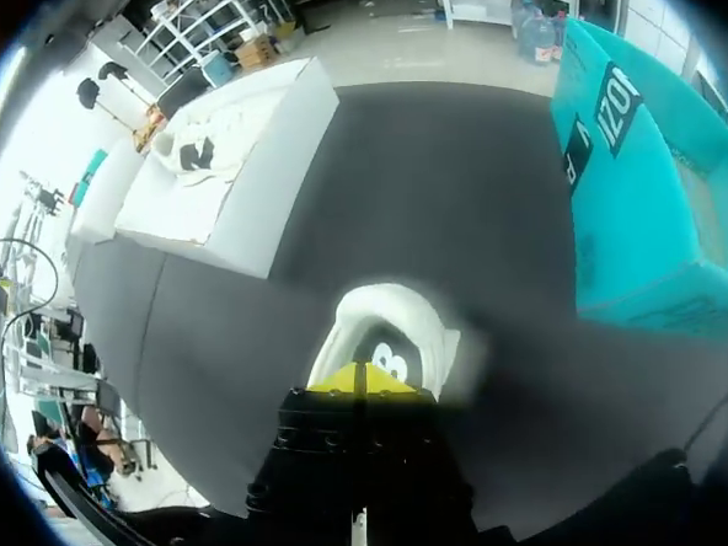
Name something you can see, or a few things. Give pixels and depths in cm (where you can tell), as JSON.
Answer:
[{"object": "white shoebox", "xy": [225, 175], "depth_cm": 34.7}, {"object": "shoe", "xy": [386, 327]}, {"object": "teal box", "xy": [631, 205]}]

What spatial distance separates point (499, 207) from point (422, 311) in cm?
17.2

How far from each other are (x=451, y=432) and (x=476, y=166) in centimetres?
26.6

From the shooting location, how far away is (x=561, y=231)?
20.2 centimetres

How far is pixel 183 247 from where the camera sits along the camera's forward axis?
240 mm

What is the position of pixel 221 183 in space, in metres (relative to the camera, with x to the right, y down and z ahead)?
(-0.235, -0.146, 0.365)

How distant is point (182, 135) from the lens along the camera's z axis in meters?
0.308

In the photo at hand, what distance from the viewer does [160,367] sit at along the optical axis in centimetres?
30.9

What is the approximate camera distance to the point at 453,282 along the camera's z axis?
22.4 cm

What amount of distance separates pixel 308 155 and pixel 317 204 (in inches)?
2.89

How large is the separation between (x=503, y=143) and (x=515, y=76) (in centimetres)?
172.3

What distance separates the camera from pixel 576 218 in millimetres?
190

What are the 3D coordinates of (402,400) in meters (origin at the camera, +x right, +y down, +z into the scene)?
(0.014, 0.045, 0.084)

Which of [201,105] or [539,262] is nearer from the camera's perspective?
[539,262]

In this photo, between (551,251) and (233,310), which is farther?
(233,310)

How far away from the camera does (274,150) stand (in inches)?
9.61

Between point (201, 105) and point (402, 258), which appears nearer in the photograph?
point (402, 258)

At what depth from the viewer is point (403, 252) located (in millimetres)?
246
